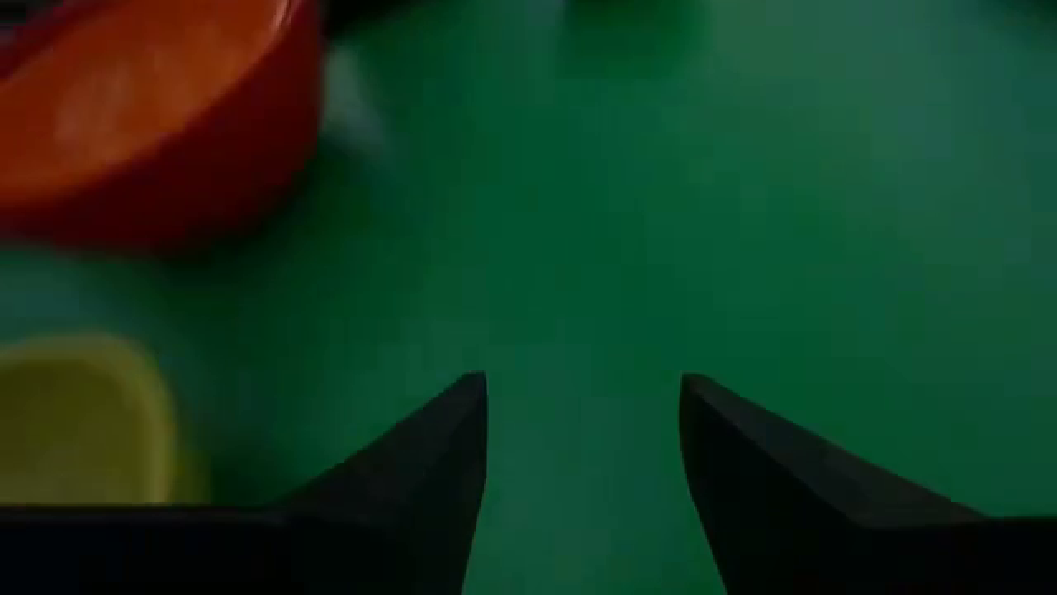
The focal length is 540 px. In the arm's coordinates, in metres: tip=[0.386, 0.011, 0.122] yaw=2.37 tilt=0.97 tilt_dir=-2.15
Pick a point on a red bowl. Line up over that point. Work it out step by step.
Red bowl: at (162, 90)
Spot straight below the gripper: (647, 520)
Gap right in the picture ≈ -0.285 m
Gap up in the picture ≈ 0.268 m
Picture right, in the arm's axes = (cos(yaw), sin(yaw)) = (cos(2.37), sin(2.37)) = (-0.717, 0.697)
Picture up, in the arm's axes = (-sin(yaw), cos(yaw)) = (-0.697, -0.717)
Move = gap right × picture right + gap up × picture up = -0.285 × (-0.717, 0.697) + 0.268 × (-0.697, -0.717) = (0.018, -0.391) m
Target = tip + move = (0.386, 0.011) + (0.018, -0.391) = (0.404, -0.380) m
Distance to move = √(0.018² + (-0.391)²) = 0.391 m
Already lined up (within 0.02 m)? 0.391 ≥ 0.02, so no
